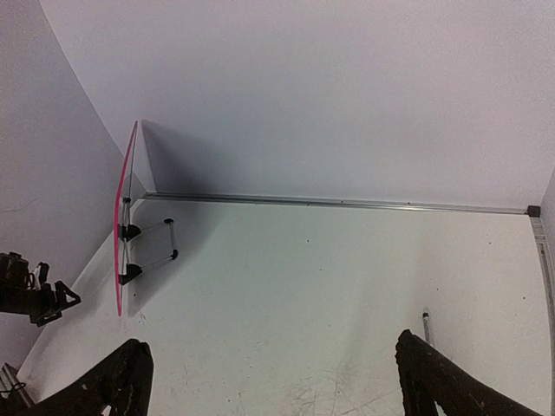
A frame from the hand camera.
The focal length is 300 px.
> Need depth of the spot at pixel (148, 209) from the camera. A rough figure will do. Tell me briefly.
The estimated depth of the spot at pixel (148, 209) from the camera is 0.89m.
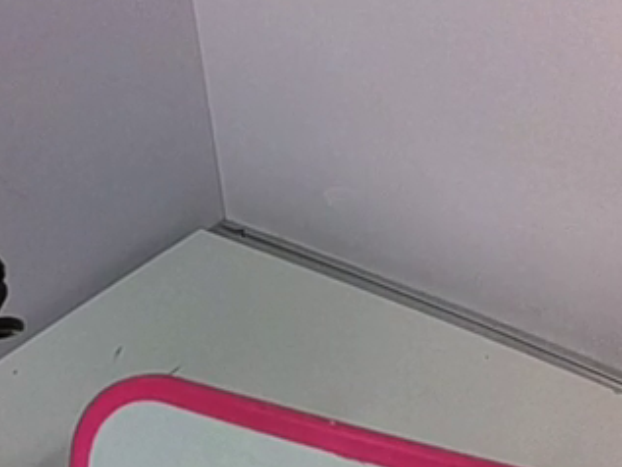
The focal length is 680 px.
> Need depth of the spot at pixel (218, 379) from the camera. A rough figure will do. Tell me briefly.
The estimated depth of the spot at pixel (218, 379) from the camera is 0.54m.
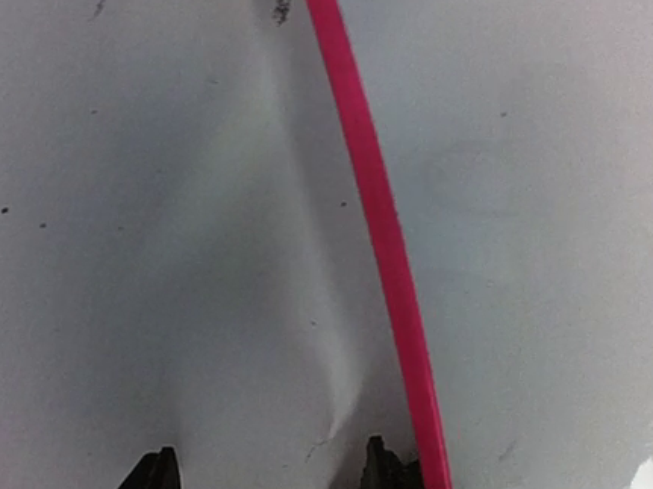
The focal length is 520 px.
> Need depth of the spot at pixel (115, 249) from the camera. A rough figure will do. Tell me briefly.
The estimated depth of the spot at pixel (115, 249) from the camera is 0.10m.
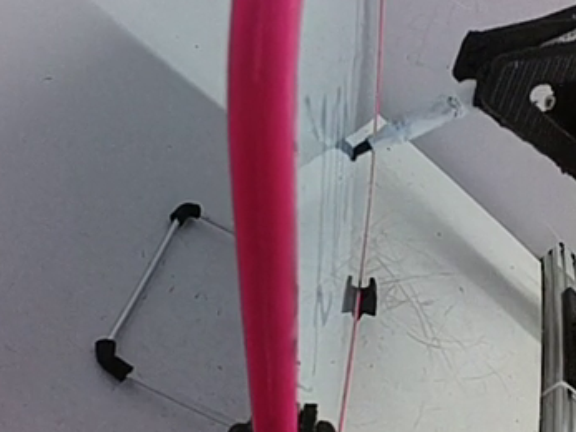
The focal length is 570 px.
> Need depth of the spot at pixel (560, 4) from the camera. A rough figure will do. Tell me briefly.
The estimated depth of the spot at pixel (560, 4) from the camera is 0.64m.
